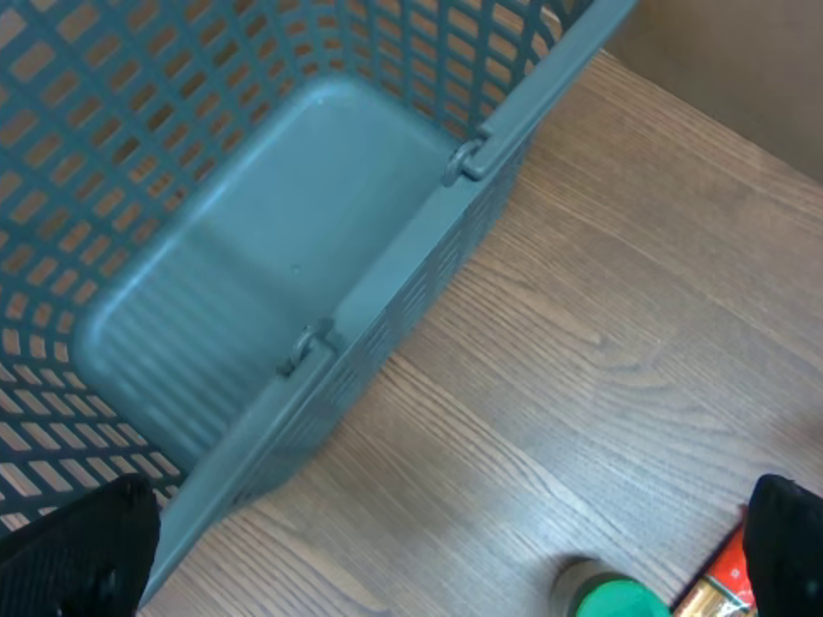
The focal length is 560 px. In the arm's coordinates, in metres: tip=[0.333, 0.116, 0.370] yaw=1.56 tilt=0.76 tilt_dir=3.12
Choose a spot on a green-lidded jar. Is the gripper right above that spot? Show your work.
Green-lidded jar: at (595, 592)
Where the gripper would land: (436, 489)
Error right in the picture ≈ 0.103 m
Error up in the picture ≈ -0.062 m
Picture right, in the arm's axes = (cos(yaw), sin(yaw)) = (cos(1.56), sin(1.56)) = (0.011, 1.000)
Picture up, in the arm's axes = (-sin(yaw), cos(yaw)) = (-1.000, 0.011)
Move = error right × picture right + error up × picture up = 0.103 × (0.011, 1.000) + (-0.062) × (-1.000, 0.011) = (0.063, 0.102) m
Goal = tip + move = (0.333, 0.116) + (0.063, 0.102) = (0.396, 0.218) m
Length of the move = √(0.063² + 0.102²) = 0.120 m
Lined up (within 0.02 m)? 0.120 ≥ 0.02, so no
